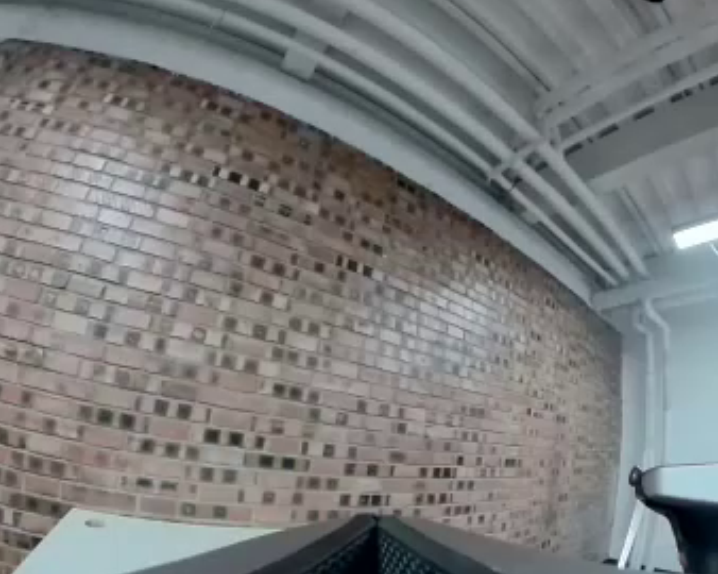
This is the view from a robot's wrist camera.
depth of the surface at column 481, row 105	161.8 cm
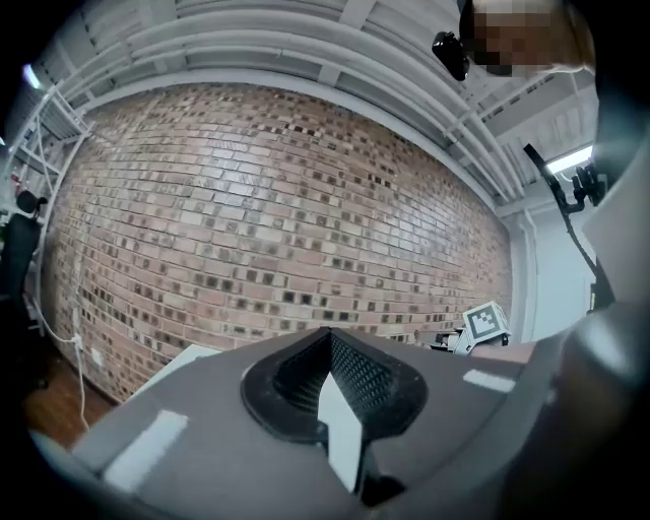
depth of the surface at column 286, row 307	61.8 cm
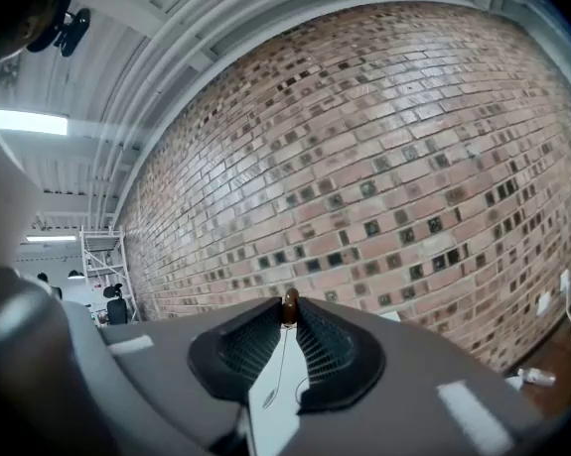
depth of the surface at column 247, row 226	60.5 cm
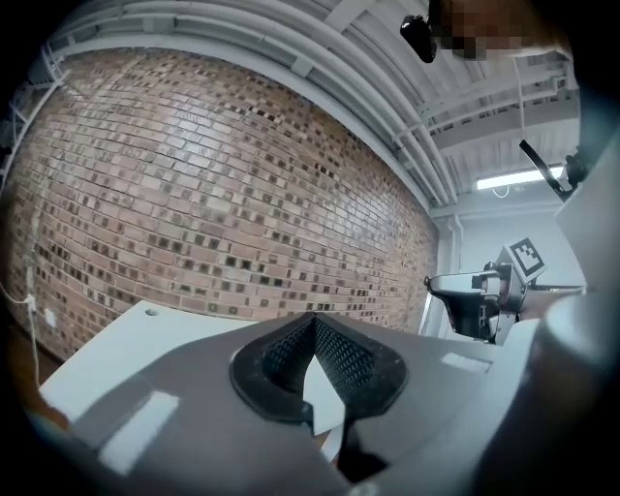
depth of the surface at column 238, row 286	66.4 cm
